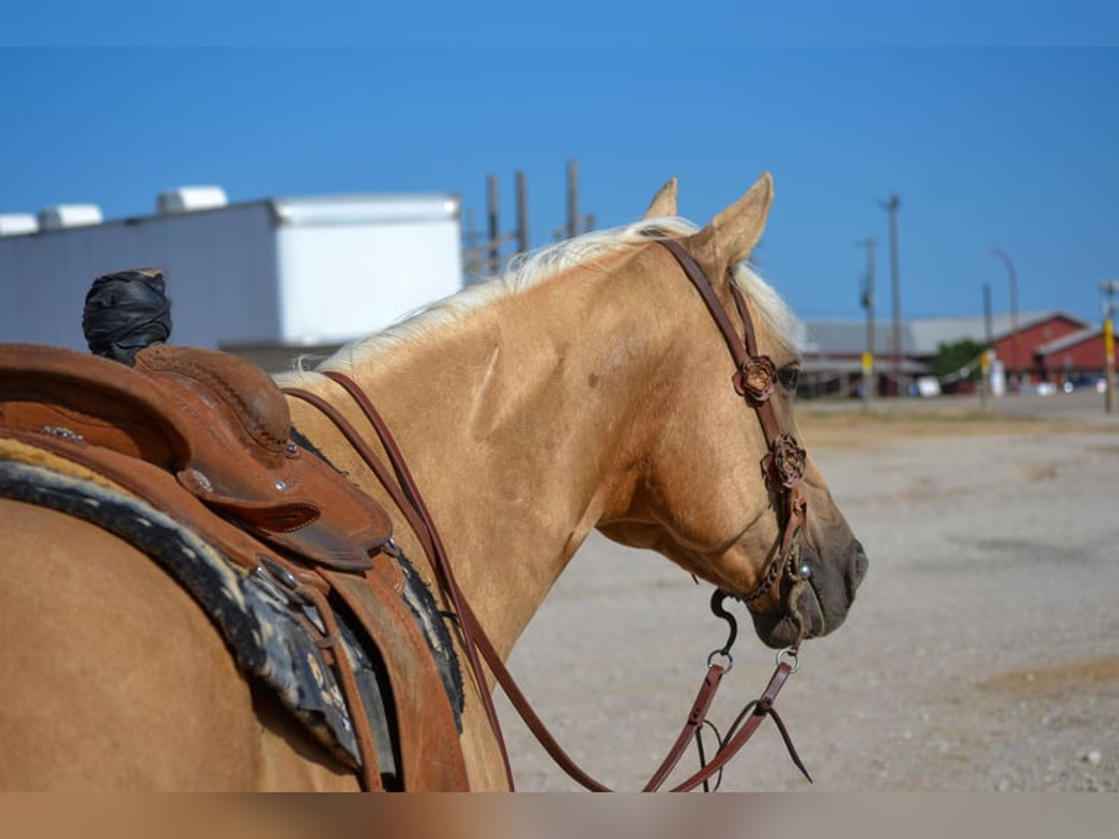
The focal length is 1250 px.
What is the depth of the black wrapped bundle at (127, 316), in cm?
242.6
